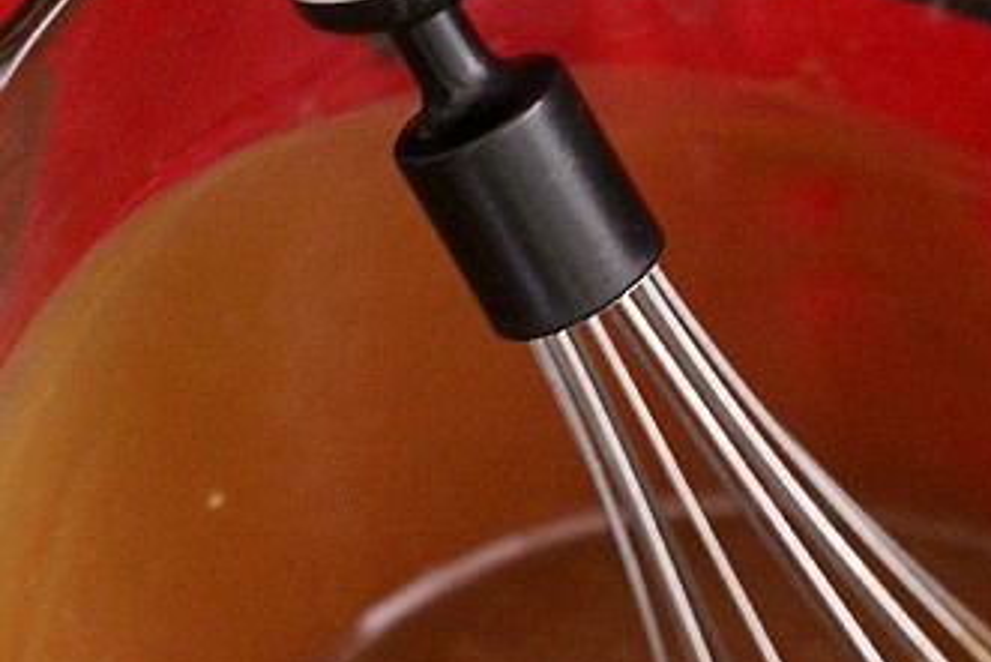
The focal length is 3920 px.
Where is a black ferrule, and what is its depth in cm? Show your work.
Position in the image: (519, 181)
Edge pixels: (423, 19), (597, 310)
Size in the image = √((597 − 423)² + (310 − 19)²) = 339 px
Actual size ≈ 3.6 cm
Distance from the camera = focal length × actual size / size in the image = 3920 × 3.6 / 339 = 41.6 cm
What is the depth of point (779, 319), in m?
0.56
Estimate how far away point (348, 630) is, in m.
0.55
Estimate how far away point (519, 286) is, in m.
0.42
